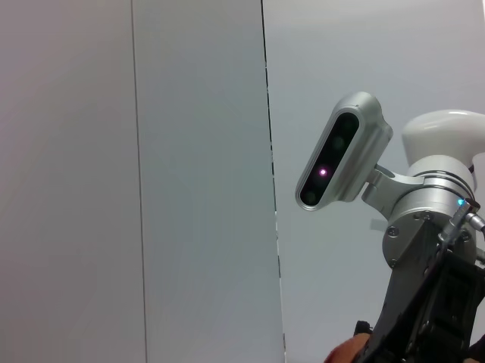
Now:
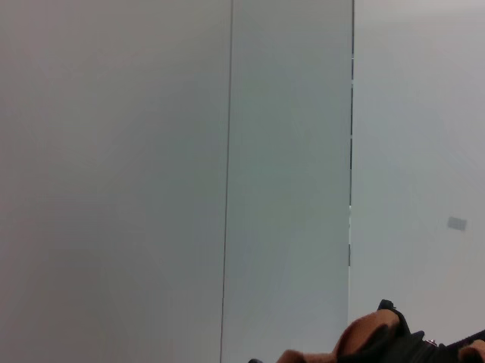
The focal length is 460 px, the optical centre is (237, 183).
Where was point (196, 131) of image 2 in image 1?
[98, 155]
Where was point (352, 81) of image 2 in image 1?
[267, 88]
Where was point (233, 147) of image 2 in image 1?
[143, 168]
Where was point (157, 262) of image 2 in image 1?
[60, 310]
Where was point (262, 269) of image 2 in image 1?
[187, 297]
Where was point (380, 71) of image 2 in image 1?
[292, 80]
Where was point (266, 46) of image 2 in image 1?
[171, 58]
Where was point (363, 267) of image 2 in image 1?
[293, 278]
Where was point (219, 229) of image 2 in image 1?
[134, 261]
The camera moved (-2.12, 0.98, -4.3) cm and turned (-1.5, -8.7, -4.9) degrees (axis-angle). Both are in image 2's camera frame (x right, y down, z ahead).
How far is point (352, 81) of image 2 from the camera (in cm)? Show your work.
Same point in image 1: (267, 88)
Lens distortion: small
With the camera's turn undone = (267, 88) rotated by (1.5, 8.7, 4.9) degrees = (348, 79)
Parallax in x = 348 − 352 = -4 px, too small to triangulate
Depth ≈ 96.4 cm
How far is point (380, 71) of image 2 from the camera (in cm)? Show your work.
Same point in image 1: (292, 80)
Lens distortion: small
With the camera's turn undone = (292, 80) rotated by (1.5, 8.7, 4.9) degrees = (375, 72)
Parallax in x = 375 − 380 = -5 px, too small to triangulate
Depth ≈ 93.5 cm
